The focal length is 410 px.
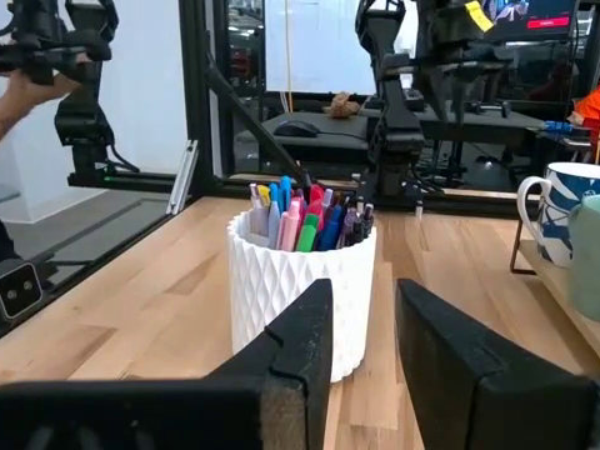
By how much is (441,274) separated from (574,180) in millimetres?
188

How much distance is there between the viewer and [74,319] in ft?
1.377

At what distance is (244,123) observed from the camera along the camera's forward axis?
0.729m

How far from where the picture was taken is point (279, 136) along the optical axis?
106.0 cm

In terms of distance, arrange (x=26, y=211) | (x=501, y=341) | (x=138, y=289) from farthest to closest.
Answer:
(x=26, y=211) > (x=138, y=289) > (x=501, y=341)

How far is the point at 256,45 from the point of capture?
105.07 inches

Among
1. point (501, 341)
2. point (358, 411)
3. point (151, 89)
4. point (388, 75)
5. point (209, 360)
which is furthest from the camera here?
point (151, 89)

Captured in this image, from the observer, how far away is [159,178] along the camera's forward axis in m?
0.810

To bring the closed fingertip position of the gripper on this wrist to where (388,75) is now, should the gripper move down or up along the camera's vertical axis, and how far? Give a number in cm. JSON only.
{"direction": "up", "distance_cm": 22.8}

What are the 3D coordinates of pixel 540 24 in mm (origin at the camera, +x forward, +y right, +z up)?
(874, 547, 457)

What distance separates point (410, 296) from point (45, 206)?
3301 millimetres

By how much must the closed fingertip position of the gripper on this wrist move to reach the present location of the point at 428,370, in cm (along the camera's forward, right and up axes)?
(-2.9, 0.6, -1.0)

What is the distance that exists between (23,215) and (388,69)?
2.973 metres

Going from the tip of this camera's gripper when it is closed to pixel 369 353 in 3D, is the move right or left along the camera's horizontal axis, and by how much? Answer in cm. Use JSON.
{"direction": "right", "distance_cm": 4.6}

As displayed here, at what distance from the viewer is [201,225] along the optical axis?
2.168 feet

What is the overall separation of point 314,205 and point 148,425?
277 millimetres

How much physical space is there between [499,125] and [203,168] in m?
0.653

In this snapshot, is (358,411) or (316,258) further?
(358,411)

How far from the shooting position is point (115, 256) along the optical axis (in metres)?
0.553

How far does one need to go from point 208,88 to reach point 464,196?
0.514 meters

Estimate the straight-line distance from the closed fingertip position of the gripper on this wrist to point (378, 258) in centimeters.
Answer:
46.0

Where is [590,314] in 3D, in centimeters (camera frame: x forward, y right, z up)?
(34.0, 26.1, -8.0)

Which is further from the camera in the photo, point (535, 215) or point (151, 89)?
point (151, 89)

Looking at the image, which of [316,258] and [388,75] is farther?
[388,75]

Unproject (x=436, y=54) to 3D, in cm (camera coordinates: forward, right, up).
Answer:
(52.7, 18.4, 22.9)

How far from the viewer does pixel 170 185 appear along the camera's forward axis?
0.795 metres

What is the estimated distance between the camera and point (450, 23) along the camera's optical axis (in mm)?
492
